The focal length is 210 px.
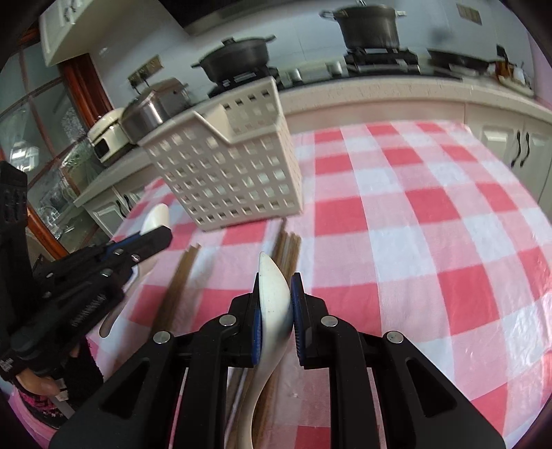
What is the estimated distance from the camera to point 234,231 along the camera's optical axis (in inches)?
10.29

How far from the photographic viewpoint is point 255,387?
0.302ft

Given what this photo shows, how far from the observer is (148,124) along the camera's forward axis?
0.641m

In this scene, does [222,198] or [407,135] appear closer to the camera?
[222,198]

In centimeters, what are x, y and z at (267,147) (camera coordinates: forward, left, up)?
(18.7, 1.0, 7.4)

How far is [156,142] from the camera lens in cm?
18.3

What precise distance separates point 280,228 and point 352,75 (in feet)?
1.484

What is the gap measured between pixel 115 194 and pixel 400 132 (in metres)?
0.913

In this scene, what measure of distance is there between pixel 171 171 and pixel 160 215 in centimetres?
7.7

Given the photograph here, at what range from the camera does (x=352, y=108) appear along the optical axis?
36.5 cm

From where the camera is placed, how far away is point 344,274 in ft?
0.576

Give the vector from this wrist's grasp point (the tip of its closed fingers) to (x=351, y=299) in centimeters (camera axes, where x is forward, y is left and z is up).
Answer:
(2.7, -5.8, -2.1)

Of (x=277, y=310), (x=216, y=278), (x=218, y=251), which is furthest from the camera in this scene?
(x=218, y=251)

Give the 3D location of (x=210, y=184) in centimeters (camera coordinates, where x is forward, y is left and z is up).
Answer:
(22.1, 7.3, 4.8)

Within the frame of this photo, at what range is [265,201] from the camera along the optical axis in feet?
0.765

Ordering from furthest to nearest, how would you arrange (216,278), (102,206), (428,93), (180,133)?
(102,206)
(428,93)
(216,278)
(180,133)

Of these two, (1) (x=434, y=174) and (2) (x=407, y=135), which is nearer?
(1) (x=434, y=174)

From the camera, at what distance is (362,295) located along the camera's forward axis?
0.156m

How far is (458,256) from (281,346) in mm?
173

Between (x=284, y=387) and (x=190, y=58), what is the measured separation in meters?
1.200

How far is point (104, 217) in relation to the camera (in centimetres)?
76.1

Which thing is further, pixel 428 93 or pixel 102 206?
pixel 102 206

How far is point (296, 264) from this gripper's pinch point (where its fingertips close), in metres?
0.071

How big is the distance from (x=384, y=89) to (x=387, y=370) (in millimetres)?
445

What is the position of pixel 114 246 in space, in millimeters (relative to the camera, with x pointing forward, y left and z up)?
(121, 119, -13)

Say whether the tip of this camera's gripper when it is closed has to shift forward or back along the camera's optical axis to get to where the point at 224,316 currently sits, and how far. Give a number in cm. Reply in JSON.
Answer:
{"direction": "back", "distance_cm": 4.9}

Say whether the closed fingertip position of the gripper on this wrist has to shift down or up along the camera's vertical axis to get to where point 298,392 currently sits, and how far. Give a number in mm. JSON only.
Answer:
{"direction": "down", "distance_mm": 79}
